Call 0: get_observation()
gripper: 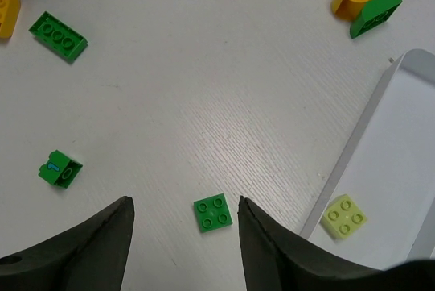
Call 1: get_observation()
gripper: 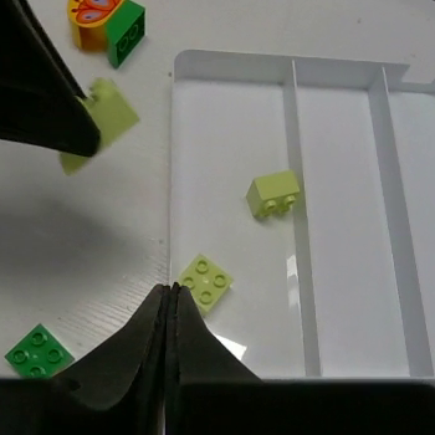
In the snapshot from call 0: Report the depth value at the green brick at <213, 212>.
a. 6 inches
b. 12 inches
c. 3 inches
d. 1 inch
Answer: b. 12 inches
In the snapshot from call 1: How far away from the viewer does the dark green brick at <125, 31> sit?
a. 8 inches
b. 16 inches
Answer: b. 16 inches
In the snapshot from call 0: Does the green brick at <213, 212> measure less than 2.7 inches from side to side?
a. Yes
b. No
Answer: a. Yes
